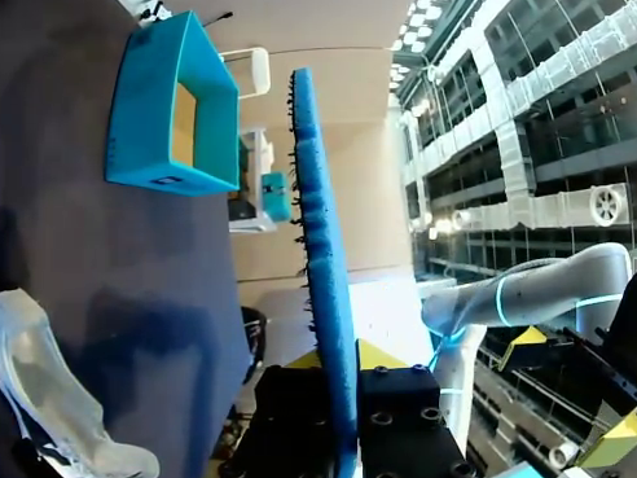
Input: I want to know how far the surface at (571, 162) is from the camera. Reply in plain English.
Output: 294 cm, roughly.
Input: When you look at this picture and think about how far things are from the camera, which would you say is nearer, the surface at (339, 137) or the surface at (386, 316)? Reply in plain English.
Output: The nearer one is the surface at (386, 316).
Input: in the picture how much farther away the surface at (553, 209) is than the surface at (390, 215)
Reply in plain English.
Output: About 72 cm further away.
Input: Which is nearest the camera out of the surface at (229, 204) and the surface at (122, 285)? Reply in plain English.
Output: The surface at (122, 285) is closer to the camera.
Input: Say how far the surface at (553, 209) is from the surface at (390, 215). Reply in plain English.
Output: Close to 320 cm.
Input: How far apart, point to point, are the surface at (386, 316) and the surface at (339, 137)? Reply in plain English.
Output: 172 cm
